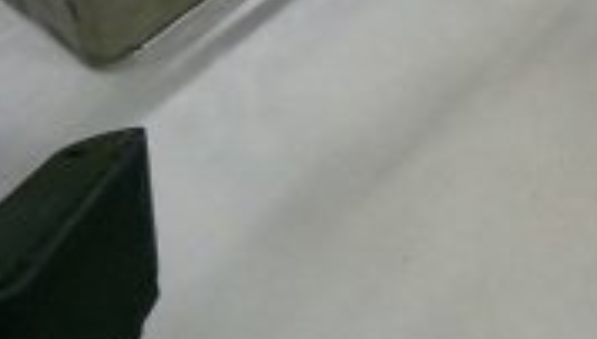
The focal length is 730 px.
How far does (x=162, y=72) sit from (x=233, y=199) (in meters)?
0.056

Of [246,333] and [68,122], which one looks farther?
[68,122]

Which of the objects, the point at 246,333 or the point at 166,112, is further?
the point at 166,112

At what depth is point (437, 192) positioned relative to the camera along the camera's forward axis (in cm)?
23.9

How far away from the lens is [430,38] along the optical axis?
273 millimetres

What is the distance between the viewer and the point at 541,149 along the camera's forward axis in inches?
9.88

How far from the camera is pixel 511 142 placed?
251 millimetres

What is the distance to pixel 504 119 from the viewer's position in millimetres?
257

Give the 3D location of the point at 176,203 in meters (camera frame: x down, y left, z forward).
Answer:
(0.010, 0.038, 0.232)

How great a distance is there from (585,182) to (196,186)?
132 millimetres

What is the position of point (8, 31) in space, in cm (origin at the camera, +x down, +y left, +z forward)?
(-4.9, 10.1, 26.1)

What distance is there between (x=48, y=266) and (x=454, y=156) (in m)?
0.191

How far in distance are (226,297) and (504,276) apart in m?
0.086

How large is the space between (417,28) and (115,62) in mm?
112

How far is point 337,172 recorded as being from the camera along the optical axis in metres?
0.241

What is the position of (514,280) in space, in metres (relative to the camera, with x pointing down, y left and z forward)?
(0.035, -0.068, 0.225)

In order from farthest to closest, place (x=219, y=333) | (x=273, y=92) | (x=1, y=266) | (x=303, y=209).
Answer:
(x=273, y=92), (x=303, y=209), (x=219, y=333), (x=1, y=266)

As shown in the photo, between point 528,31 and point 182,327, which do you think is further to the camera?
point 528,31

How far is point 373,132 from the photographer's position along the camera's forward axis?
25.0 cm

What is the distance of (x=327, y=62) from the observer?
26.4 cm

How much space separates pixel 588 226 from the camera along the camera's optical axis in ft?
0.776

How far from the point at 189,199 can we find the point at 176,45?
0.063m

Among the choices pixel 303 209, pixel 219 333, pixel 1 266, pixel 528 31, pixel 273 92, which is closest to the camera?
pixel 1 266
